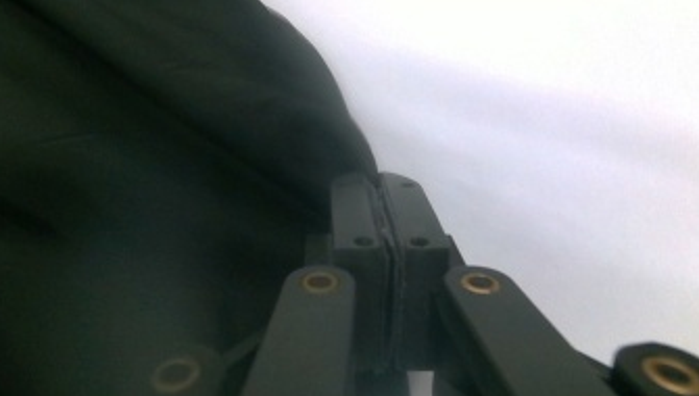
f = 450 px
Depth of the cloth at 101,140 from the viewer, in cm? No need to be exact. Close to 16 cm.
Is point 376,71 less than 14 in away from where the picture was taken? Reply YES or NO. YES.
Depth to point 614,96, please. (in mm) 174 mm from the camera.
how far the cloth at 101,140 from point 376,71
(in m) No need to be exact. That's roughly 0.11 m.
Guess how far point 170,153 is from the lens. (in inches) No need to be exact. Approximately 6 in.
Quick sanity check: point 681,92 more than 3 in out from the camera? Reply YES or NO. YES.
